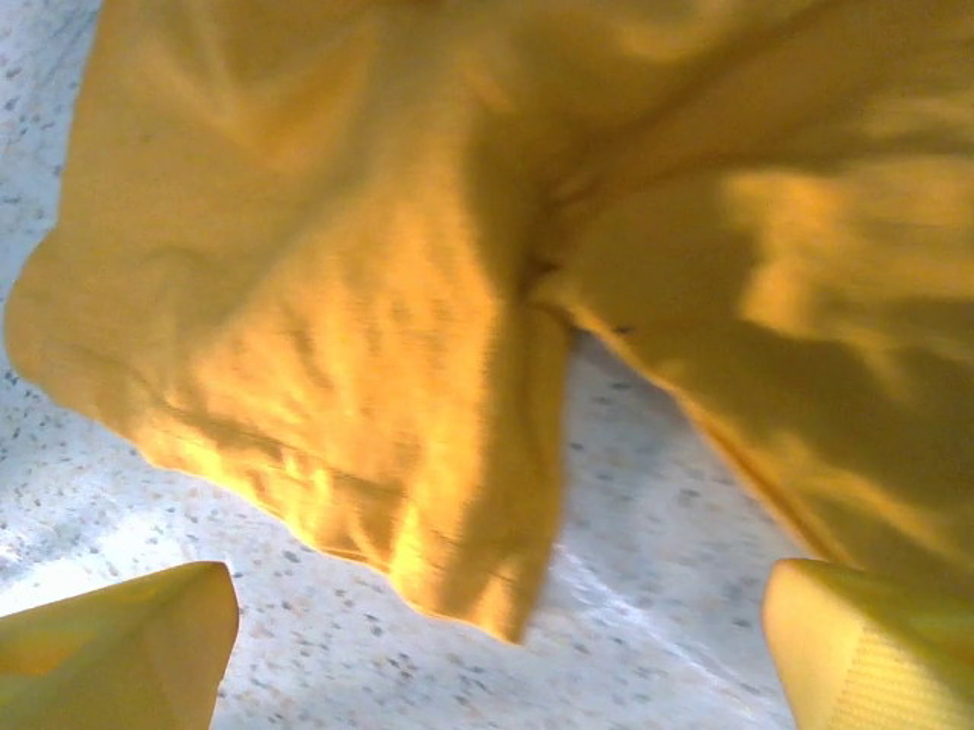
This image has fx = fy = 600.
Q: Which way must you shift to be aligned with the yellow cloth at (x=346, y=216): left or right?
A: Left
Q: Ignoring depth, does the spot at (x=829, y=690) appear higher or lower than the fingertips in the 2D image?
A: Lower
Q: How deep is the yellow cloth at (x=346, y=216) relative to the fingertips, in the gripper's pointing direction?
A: About 4.9 centimetres
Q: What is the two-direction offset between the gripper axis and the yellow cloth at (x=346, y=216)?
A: Left 2.9 centimetres; up 4.8 centimetres
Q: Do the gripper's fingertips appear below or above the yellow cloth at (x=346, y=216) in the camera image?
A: Below
